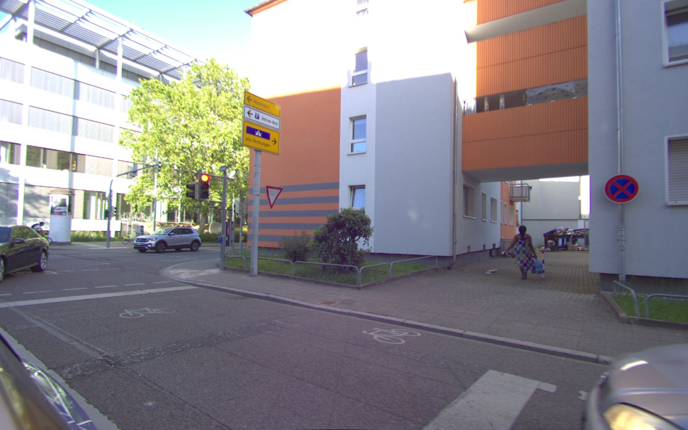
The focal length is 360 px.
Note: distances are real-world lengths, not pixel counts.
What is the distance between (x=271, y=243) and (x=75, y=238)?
2453 centimetres

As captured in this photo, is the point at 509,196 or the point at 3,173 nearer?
the point at 509,196

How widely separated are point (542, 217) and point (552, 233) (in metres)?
4.51

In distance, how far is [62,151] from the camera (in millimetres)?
36769

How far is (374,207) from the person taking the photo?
13971 mm

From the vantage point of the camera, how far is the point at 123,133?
34.3 meters

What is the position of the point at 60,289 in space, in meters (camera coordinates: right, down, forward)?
(-6.57, 1.74, 8.44)

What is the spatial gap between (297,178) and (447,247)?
728 cm

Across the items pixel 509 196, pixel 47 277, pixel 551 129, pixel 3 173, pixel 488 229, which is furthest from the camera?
pixel 3 173

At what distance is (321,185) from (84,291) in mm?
9277

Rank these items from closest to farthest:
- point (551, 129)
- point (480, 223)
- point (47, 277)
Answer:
point (47, 277) < point (551, 129) < point (480, 223)

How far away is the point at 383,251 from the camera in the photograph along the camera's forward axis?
13.7 meters

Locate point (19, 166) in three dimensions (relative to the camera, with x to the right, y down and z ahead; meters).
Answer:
(-30.39, -4.42, 34.04)

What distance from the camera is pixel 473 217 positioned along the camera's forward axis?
15628 mm

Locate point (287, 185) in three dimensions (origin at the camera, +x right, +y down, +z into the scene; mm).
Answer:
(-2358, -1245, 16430)

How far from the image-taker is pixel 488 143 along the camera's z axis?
13325mm

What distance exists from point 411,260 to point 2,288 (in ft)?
33.9

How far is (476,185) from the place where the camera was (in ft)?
53.1

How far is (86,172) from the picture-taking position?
38.7m

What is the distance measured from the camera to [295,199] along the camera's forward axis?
635 inches

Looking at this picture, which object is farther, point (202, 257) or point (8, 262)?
point (202, 257)

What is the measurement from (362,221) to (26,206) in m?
39.1

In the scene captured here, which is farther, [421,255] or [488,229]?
[488,229]
